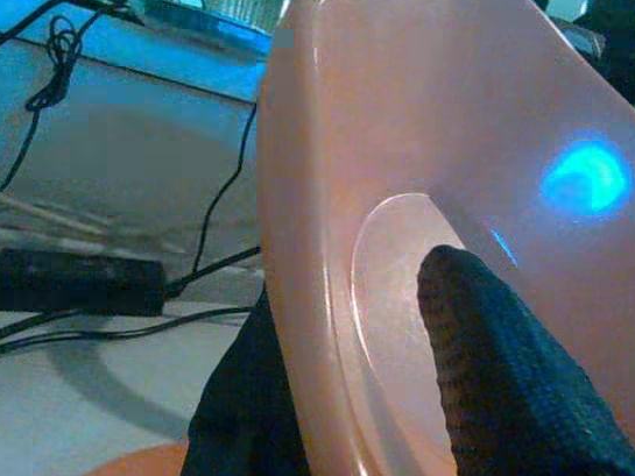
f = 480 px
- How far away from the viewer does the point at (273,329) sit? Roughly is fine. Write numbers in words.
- Seven centimetres.
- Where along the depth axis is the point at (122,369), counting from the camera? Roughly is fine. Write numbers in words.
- Thirty-four centimetres.
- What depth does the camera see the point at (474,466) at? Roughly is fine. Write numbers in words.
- Six centimetres.
